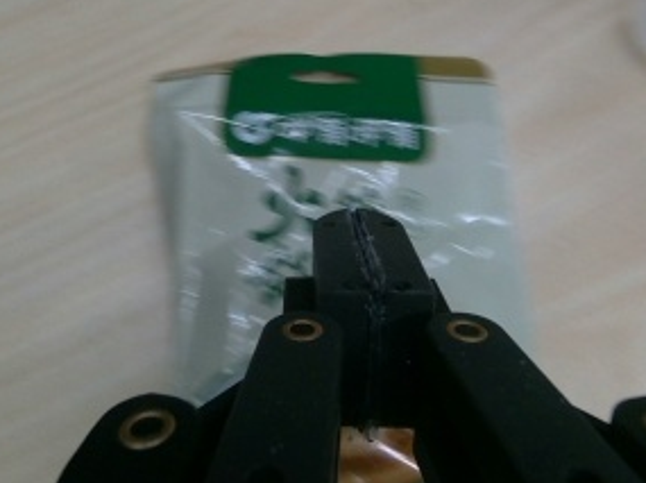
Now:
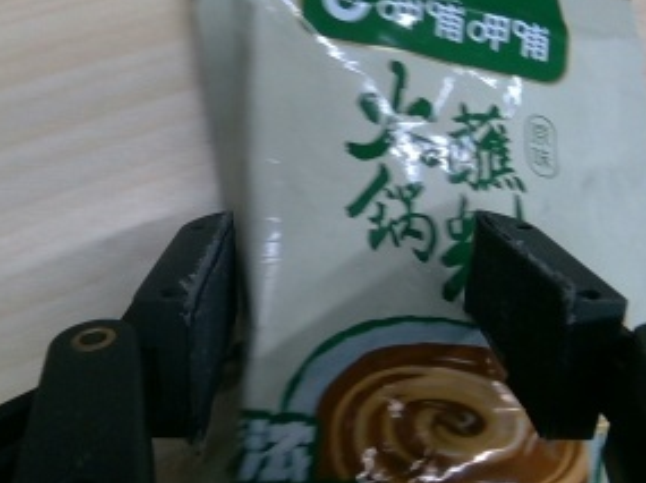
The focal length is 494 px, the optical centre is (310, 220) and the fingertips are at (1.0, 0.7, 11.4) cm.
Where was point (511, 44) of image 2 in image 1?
[385, 139]
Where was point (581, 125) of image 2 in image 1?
[446, 193]
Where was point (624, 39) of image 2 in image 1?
[484, 119]
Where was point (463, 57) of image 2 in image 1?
[346, 155]
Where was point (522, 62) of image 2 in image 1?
[395, 151]
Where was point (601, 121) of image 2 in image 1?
[465, 188]
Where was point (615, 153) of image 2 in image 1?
[476, 210]
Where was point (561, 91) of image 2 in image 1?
[429, 169]
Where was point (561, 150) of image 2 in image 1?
[430, 214]
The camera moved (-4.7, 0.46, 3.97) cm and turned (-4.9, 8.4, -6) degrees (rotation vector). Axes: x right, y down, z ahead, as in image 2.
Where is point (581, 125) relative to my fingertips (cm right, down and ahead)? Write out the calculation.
Match in image 1: (446, 193)
Lens distortion: small
With the camera's turn undone = (446, 193) rotated by (4.9, -8.4, 6) degrees = (376, 162)
Disparity in x = 376 - 581 = -205 px
Pixels from centre = 376 - 310 = 66 px
Depth = (focal length * move right - pixels from centre * move ahead) / disparity = (494 * (-4.7) - 66 * 3.97) / (-205) = (-2321.8 - 262.02) / (-205) = -2583.82 / (-205) = 12.6 cm
Right of the camera = (x - centre x) * depth / focal length = (581 - 310) * 12.6 / 494 = 6.9 cm
Down from the camera = (y - centre y) * depth / focal length = (125 - 220) * 12.6 / 494 = -2.4 cm
From the fingertips = (right, down, depth) - fingertips = (6.9, -2.4, 12.6) - (1.0, 0.7, 11.4) = (5.9, -3.1, 1.2) cm
Between the fingers? no
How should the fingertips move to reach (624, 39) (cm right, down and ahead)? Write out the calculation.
Match in image 1: (484, 119)
Lens distortion: small
With the camera's turn undone = (484, 119) rotated by (4.9, -8.4, 6) degrees = (420, 94)
Disparity in x = 420 - 624 = -204 px
Pixels from centre = 420 - 310 = 110 px
Depth = (focal length * move right - pixels from centre * move ahead) / disparity = (494 * (-4.7) - 110 * 3.97) / (-204) = (-2321.8 - 436.7) / (-204) = -2758.5 / (-204) = 13.5 cm
Right of the camera = (x - centre x) * depth / focal length = (624 - 310) * 13.5 / 494 = 8.6 cm
Down from the camera = (y - centre y) * depth / focal length = (39 - 220) * 13.5 / 494 = -4.9 cm
From the fingertips = (right, down, depth) - fingertips = (8.6, -4.9, 13.5) - (1.0, 0.7, 11.4) = (7.6, -5.6, 2.1) cm
Between the fingers? no
